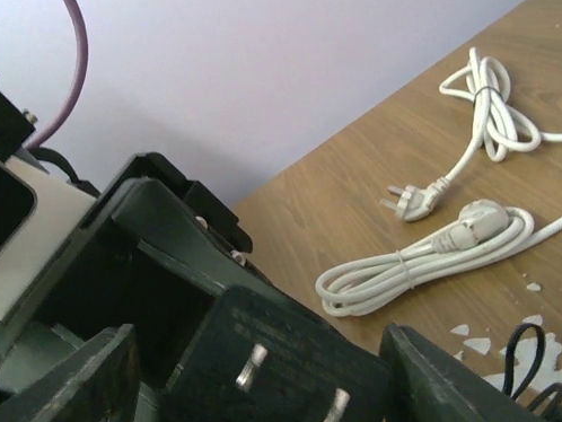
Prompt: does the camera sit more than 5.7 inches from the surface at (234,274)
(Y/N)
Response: N

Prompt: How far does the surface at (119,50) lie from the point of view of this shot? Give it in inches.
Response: 23.0 inches

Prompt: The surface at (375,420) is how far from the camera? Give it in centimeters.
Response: 7.9 centimeters

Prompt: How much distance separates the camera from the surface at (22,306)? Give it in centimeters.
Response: 13.2 centimeters

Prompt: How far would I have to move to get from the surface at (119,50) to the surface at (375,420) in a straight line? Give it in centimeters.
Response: 61.4 centimeters

